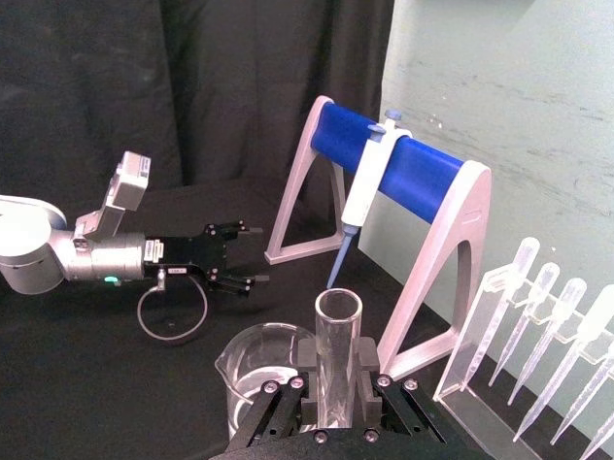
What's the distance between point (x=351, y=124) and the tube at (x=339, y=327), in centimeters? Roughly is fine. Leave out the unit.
41
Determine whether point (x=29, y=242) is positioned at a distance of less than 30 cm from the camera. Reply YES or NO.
NO
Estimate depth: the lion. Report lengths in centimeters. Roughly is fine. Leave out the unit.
not in this picture
